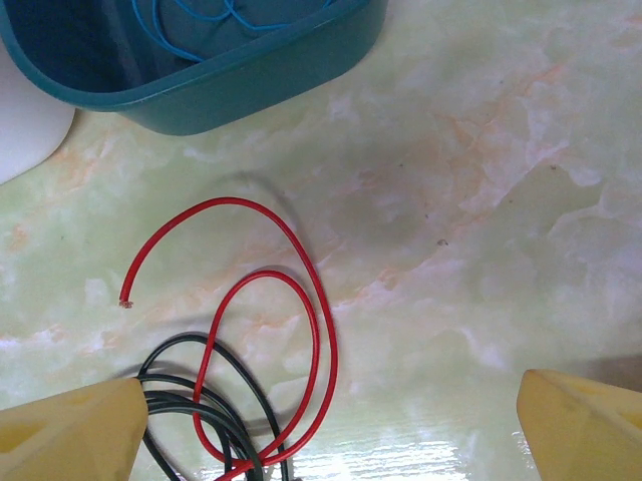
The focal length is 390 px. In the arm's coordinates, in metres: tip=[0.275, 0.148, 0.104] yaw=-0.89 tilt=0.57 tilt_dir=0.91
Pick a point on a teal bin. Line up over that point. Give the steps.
Teal bin: pixel (85, 50)
Where the gripper would land: (358, 340)
Gap right in the image ≈ -0.124 m
Gap up in the image ≈ 0.141 m
Image right, in the arm's axes = (cos(yaw), sin(yaw)) = (cos(-0.89), sin(-0.89)) = (0.629, -0.777)
Image up, in the arm's axes = (-sin(yaw), cos(yaw)) = (0.777, 0.629)
Move = gap right × image right + gap up × image up = -0.124 × (0.629, -0.777) + 0.141 × (0.777, 0.629) = (0.032, 0.185) m
Target = tip + move = (0.275, 0.148) + (0.032, 0.185) = (0.307, 0.333) m
Distance to move = √(0.032² + 0.185²) = 0.188 m
Lined up before moving (within 0.02 m)? 0.188 ≥ 0.02, so no
